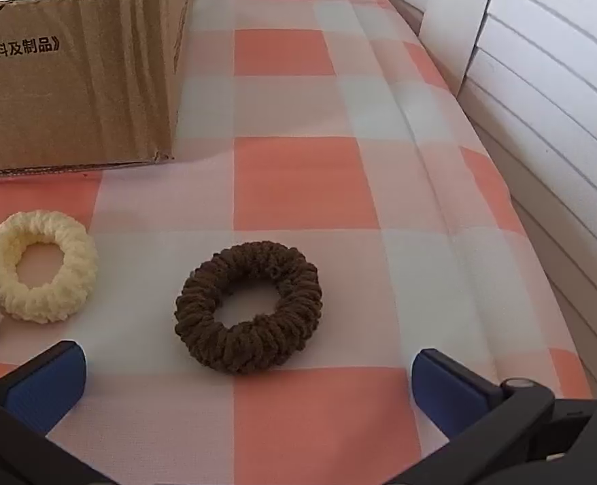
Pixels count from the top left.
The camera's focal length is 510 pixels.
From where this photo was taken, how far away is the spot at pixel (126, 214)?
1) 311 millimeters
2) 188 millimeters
2) 188 millimeters
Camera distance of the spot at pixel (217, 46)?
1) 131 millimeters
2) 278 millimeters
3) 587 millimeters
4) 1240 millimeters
2) 278 millimeters
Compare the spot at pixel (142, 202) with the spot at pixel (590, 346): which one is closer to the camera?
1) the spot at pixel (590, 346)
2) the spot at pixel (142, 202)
2) the spot at pixel (142, 202)
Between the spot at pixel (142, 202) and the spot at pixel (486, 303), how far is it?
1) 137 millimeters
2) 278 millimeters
1) 137 millimeters
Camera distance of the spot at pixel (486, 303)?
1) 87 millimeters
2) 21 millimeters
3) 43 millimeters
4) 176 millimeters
4) 176 millimeters
